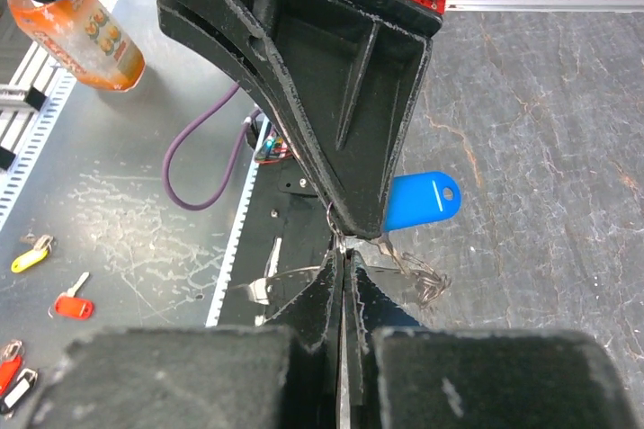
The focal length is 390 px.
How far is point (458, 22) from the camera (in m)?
0.568
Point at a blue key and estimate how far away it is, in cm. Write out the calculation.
Position in the image: (425, 197)
Edges: (414, 175), (424, 223)
Size in the image = sqrt((424 - 414)^2 + (223 - 175)^2) = 49 px
Real size ≈ 2.1 cm
Distance = focal length * real size / size in the image = 390 * 2.1 / 49 = 16.7 cm
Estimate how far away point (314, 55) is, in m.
0.149
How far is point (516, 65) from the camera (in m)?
0.527
